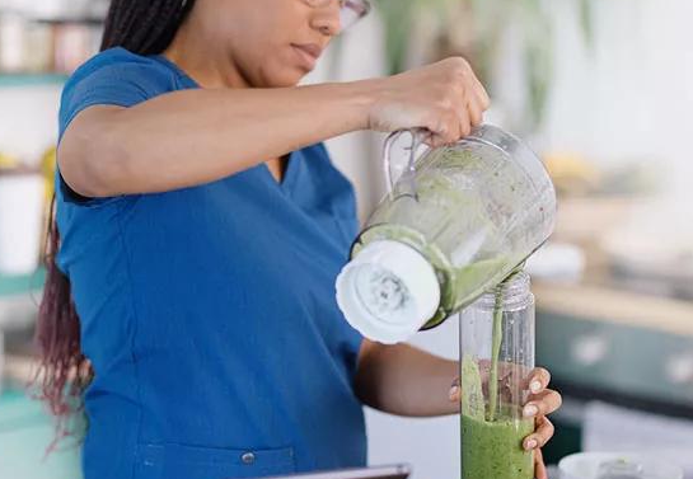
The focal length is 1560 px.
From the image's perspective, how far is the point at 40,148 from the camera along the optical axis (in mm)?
3914

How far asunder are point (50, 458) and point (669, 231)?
1.71 m

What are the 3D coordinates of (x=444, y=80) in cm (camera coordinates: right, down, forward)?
(10, -16, 155)

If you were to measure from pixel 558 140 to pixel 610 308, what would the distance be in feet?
2.59

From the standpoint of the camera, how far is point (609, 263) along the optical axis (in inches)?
160

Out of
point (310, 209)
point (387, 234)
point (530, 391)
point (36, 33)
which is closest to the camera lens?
point (387, 234)

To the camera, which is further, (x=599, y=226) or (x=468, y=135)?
(x=599, y=226)

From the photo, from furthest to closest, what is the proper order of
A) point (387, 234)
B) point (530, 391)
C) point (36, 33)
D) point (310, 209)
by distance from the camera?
point (36, 33)
point (310, 209)
point (530, 391)
point (387, 234)

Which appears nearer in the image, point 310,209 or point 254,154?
point 254,154

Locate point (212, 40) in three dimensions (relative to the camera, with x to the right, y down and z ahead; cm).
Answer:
(-16, -25, 193)

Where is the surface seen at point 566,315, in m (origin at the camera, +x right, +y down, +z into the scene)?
(0.55, 0.19, 3.90)

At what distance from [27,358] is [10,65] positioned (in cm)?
70

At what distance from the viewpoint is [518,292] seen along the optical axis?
1698 millimetres

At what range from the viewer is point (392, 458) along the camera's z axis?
110 inches

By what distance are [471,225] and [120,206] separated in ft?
1.56

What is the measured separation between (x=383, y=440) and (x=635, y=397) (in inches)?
48.5

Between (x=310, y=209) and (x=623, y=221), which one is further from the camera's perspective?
(x=623, y=221)

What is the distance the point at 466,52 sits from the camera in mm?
4329

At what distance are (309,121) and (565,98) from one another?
2.96 metres

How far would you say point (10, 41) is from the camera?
369 cm

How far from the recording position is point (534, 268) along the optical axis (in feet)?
13.0

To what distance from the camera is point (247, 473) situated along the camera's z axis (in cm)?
187

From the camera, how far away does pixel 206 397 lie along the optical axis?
1.85m
